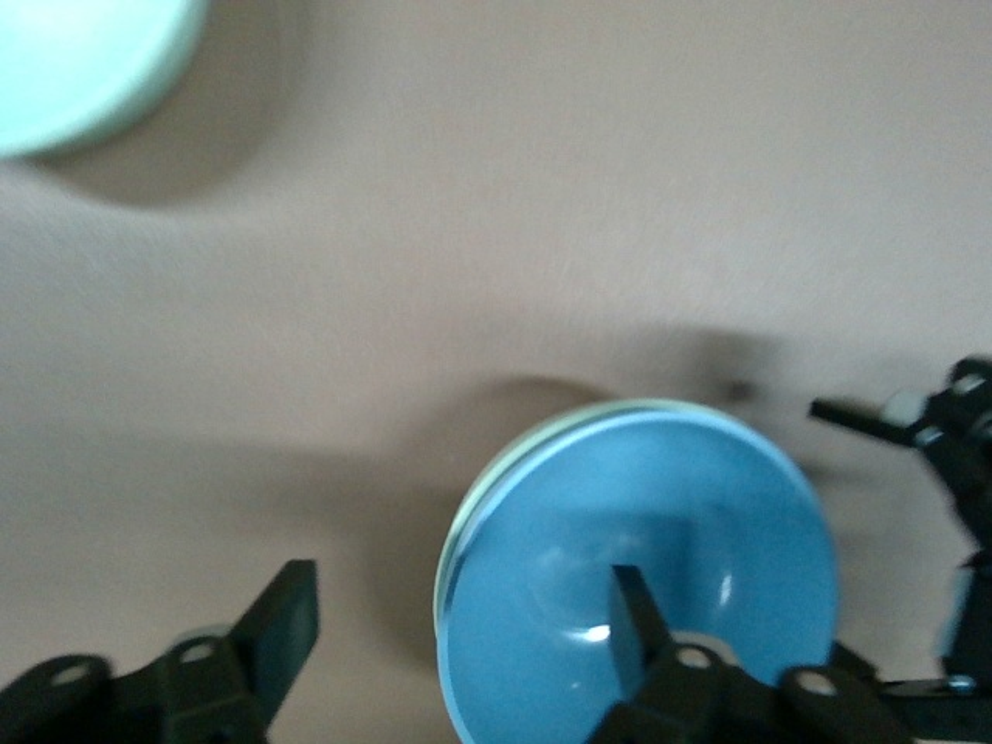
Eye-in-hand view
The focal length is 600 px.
Forward distance along the approach axis, fingertips to the blue bowl at pixel (662, 487), in mm?
Answer: 60 mm.
Along the gripper frame's vertical axis, how far is the blue bowl at pixel (662, 487) from where the gripper points, in mm?
Answer: Up by 17 mm.
Where does the blue bowl at pixel (662, 487) sit laterally compared with the fingertips, in mm?
Answer: Right by 70 mm.
